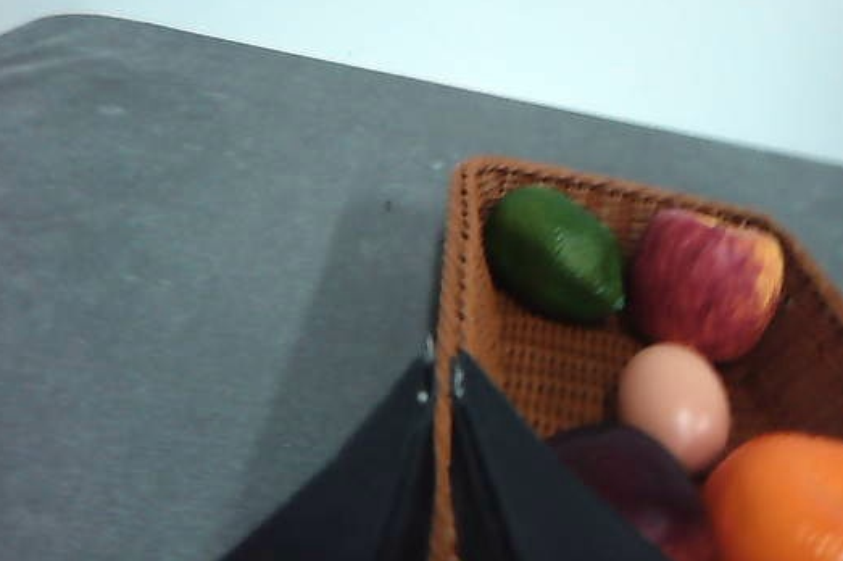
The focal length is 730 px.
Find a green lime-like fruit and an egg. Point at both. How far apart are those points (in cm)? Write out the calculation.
Green lime-like fruit: at (556, 252), depth ≈ 36.4 cm
Egg: at (676, 403), depth ≈ 28.9 cm
Offset across the image ≈ 6.5 cm
Depth offset = 36.4 − 28.9 = 7.5 cm
Total distance = √(offset across the image² + depth offset²) = √(6.5² + 7.5²) = 9.9 cm
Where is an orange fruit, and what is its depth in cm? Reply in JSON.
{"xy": [824, 508], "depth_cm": 22.1}
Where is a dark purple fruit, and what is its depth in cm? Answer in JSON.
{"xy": [639, 486], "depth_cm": 21.3}
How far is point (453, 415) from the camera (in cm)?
10.5
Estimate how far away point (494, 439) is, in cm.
9.5
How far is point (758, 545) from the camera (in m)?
0.221
